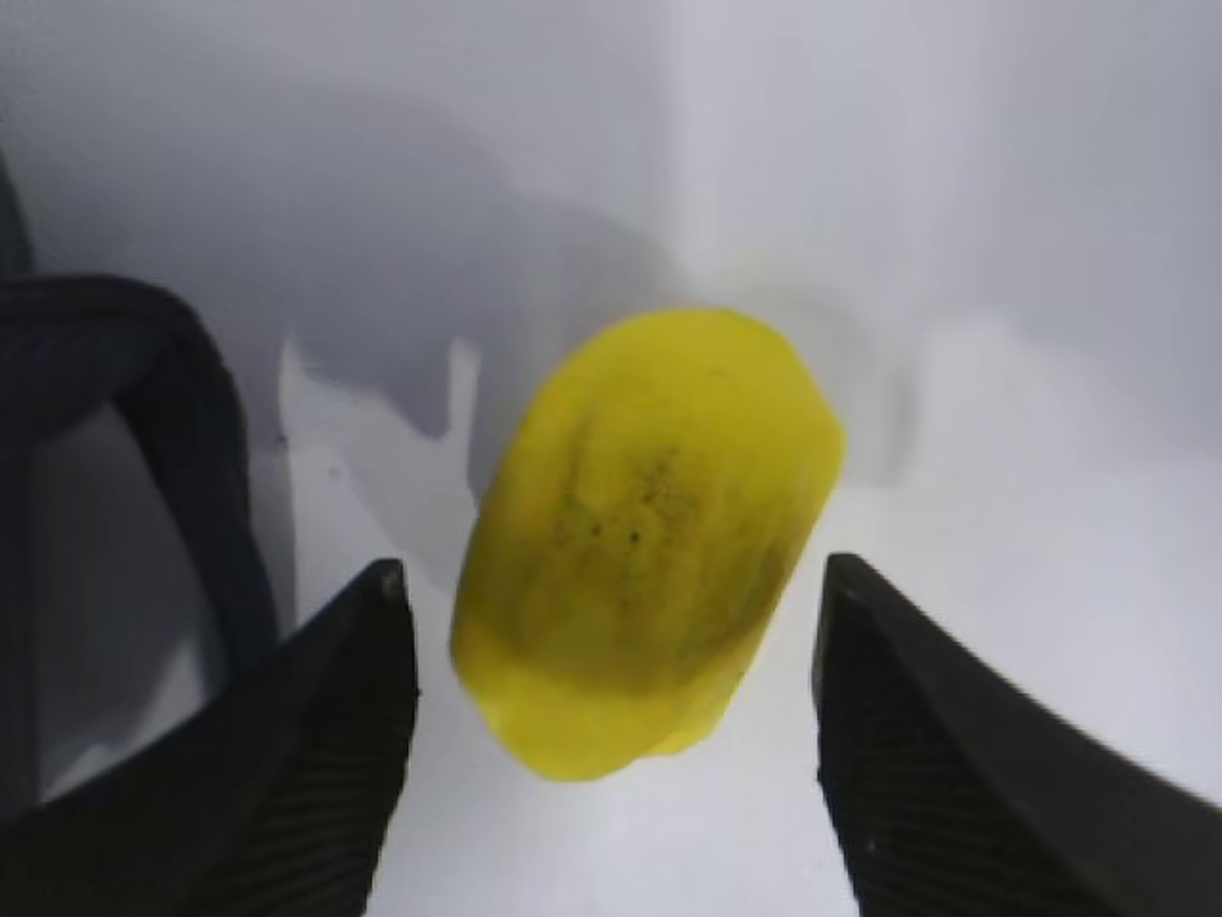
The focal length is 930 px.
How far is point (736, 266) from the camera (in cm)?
15.4
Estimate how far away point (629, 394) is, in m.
0.114
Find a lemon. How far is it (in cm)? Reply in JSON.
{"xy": [652, 547], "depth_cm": 11.1}
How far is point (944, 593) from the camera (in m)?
0.150
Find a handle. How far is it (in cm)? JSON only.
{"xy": [184, 402], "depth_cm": 15.9}
